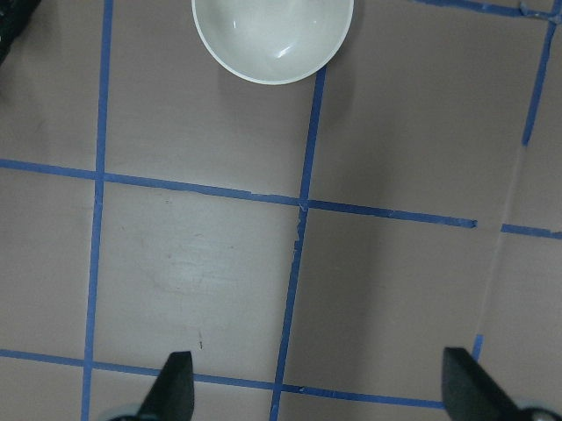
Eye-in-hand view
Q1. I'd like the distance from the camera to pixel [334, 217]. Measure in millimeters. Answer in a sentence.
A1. The range from the camera to pixel [334, 217] is 485 mm.

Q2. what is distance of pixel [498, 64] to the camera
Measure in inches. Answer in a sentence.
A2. Relative to the camera, pixel [498, 64] sits at a depth of 18.0 in.

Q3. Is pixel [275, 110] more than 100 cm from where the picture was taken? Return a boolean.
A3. false

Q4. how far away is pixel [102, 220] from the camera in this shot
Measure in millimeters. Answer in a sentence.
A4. The camera sees pixel [102, 220] at a depth of 484 mm.

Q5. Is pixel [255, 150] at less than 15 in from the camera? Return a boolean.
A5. false

